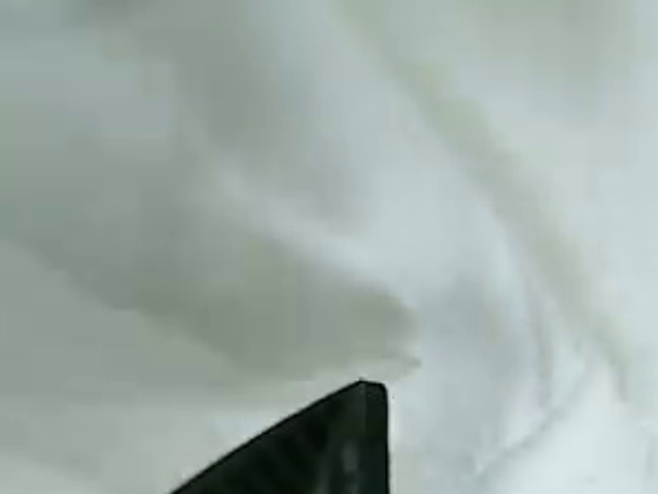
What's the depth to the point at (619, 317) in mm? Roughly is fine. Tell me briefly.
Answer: The camera is separated from the point at (619, 317) by 166 mm.
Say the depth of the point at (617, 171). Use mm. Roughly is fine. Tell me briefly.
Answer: Measured from the camera, the point at (617, 171) is 159 mm away.
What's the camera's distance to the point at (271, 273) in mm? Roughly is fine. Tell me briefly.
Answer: The camera sees the point at (271, 273) at a depth of 166 mm.
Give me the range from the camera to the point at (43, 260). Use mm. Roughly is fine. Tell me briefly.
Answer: Measured from the camera, the point at (43, 260) is 167 mm away.
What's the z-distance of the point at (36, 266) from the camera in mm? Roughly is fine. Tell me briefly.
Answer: Measured from the camera, the point at (36, 266) is 168 mm away.
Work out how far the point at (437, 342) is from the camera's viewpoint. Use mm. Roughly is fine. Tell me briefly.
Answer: From where the picture was taken, the point at (437, 342) is about 168 mm away.
